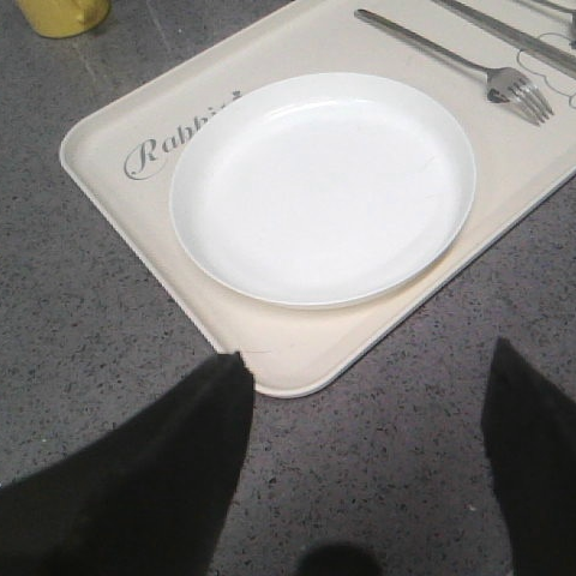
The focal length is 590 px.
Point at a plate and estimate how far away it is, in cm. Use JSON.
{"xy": [325, 186], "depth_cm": 37.2}
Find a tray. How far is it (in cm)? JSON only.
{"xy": [120, 153], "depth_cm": 40.5}
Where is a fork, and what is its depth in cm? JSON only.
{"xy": [509, 84], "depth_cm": 41.1}
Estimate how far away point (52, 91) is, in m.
0.453
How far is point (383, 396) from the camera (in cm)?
29.4
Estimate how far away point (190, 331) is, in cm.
32.4
